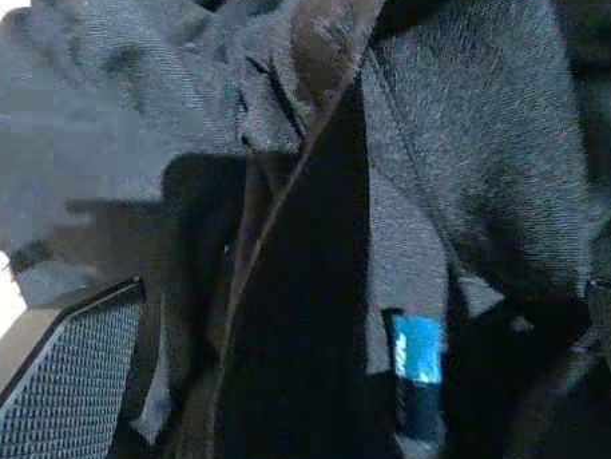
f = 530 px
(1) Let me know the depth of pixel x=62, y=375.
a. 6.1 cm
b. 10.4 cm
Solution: a. 6.1 cm
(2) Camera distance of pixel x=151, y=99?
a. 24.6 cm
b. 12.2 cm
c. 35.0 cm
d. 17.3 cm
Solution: b. 12.2 cm
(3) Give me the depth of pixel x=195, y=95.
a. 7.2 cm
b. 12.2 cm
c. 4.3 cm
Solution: b. 12.2 cm
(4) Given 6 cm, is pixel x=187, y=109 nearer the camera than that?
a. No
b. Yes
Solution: a. No
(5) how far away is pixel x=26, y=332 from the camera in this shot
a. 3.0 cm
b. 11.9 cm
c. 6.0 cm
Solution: c. 6.0 cm
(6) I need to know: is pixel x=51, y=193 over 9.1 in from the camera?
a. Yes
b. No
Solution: b. No
